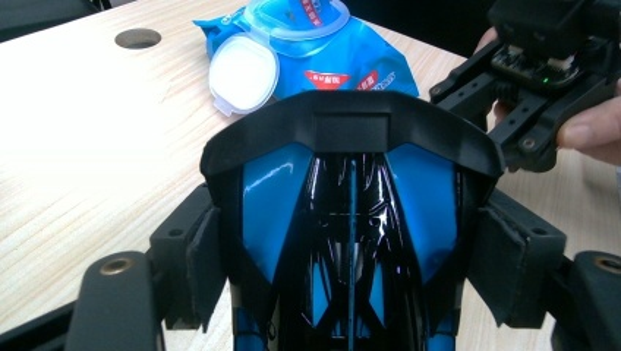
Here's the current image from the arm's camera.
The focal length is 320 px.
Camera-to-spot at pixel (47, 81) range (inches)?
12 inches.
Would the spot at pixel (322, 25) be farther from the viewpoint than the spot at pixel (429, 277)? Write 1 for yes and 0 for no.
1
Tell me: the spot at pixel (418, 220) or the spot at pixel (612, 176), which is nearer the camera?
The spot at pixel (418, 220).
